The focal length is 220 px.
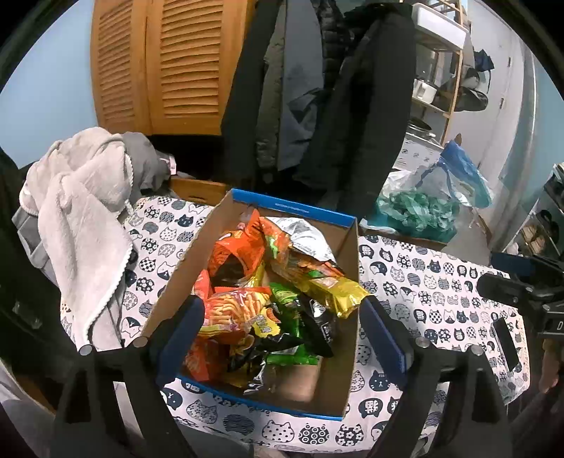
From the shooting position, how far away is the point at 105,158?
0.332 m

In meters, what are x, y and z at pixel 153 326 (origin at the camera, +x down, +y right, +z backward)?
(0.101, -0.144, -0.199)

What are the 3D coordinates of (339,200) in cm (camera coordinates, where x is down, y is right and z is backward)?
(-10.5, 16.8, -58.7)

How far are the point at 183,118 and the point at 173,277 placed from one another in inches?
26.24

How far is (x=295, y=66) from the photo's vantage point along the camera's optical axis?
1.417 ft

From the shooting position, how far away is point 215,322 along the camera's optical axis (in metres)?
0.202

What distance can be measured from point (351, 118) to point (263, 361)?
25.90 inches

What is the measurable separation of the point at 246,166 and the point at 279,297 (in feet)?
1.528

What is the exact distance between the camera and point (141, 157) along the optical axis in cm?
60.7

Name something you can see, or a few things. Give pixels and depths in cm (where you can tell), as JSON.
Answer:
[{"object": "wooden louvred door", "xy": [169, 67], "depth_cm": 49.6}, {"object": "snack bags", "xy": [243, 310], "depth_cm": 23.7}, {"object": "light grey towel", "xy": [81, 225]}, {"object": "box", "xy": [347, 356], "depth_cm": 21.1}, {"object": "yellow bag", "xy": [338, 292], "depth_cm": 23.1}]

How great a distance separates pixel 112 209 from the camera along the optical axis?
0.365m

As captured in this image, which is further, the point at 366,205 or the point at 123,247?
the point at 366,205

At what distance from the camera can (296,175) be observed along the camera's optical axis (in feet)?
2.221

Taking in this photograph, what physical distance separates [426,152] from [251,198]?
745mm

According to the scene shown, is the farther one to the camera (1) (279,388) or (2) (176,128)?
(2) (176,128)

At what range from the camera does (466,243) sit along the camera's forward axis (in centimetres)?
110.6

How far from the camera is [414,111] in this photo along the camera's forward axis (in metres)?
0.786

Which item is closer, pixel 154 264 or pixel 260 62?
pixel 154 264
